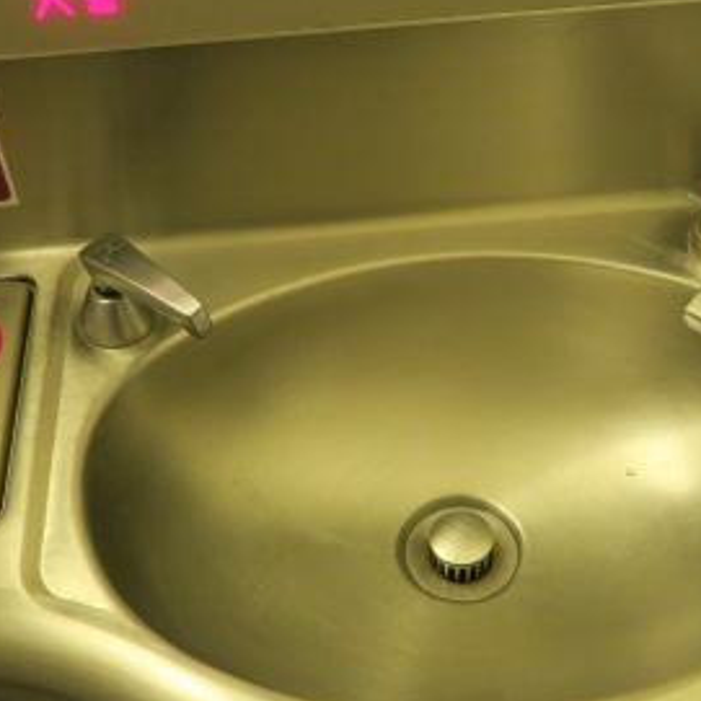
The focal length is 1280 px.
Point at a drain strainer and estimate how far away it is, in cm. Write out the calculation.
Pixel: (461, 549)
Opposite edges: (402, 544), (518, 557)
Size in pixels = √((518 - 402)² + (557 - 544)²) = 117 px
Actual size ≈ 4.7 cm
Distance from the camera = focal length · actual size / size in pixels = 1280 · 4.7 / 117 = 51.4 cm
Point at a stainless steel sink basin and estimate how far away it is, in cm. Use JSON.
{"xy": [526, 500], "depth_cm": 53.6}
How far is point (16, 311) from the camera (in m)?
0.51
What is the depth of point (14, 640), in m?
0.41
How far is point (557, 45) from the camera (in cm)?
50.2
